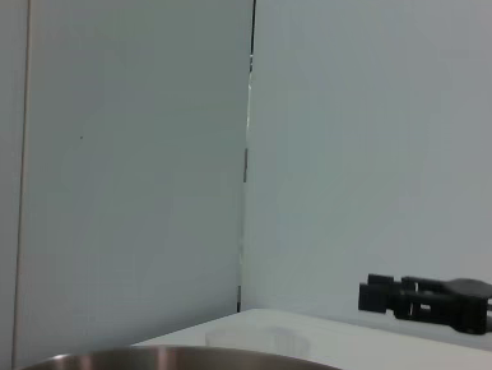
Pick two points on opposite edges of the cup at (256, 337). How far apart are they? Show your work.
Physical size ~ 9.9 cm
Edges: (209, 331), (308, 345)
Size in pixels = sqrt((308 - 209)**2 + (345 - 331)**2) = 100 px
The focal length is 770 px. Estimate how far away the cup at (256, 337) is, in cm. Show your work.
Distance = focal length * physical size / size in pixels = 770 * 9.9 / 100 = 76.2 cm
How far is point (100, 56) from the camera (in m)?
0.728
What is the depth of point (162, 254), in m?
0.834
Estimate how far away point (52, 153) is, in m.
0.687
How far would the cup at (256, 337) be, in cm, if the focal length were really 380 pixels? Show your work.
Distance = focal length * physical size / size in pixels = 380 * 9.9 / 100 = 37.6 cm
